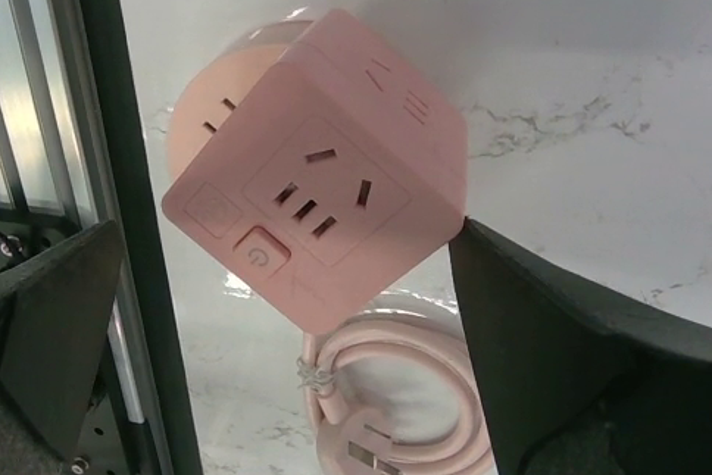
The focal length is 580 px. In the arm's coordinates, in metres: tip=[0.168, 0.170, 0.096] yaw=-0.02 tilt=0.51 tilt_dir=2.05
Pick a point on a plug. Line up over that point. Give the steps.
Plug: pixel (353, 446)
Spot straight below the gripper: (281, 237)
Gap right in the image ≈ 0.014 m
Gap up in the image ≈ -0.157 m
Image right, in the arm's axes = (cos(yaw), sin(yaw)) = (cos(-0.02), sin(-0.02)) = (1.000, -0.020)
Image up, in the arm's axes = (-sin(yaw), cos(yaw)) = (0.020, 1.000)
Move = gap right * image right + gap up * image up = 0.014 * (1.000, -0.020) + (-0.157) * (0.020, 1.000) = (0.011, -0.157) m
Target = tip + move = (0.168, 0.170) + (0.011, -0.157) = (0.179, 0.013) m
Length of the move = sqrt(0.011^2 + (-0.157)^2) = 0.157 m
Lined up already (within 0.02 m)? 0.157 >= 0.02, so no
